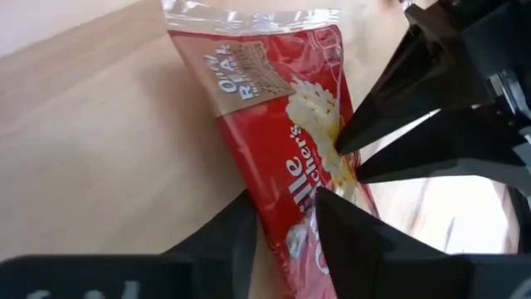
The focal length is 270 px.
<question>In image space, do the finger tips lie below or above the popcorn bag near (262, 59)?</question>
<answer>Below</answer>
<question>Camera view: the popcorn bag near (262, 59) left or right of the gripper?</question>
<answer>left</answer>
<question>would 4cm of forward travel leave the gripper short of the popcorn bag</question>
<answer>No</answer>
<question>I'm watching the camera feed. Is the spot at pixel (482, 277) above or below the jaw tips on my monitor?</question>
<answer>Below</answer>
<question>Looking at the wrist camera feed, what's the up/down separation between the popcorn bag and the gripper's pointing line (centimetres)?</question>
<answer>up 5.2</answer>
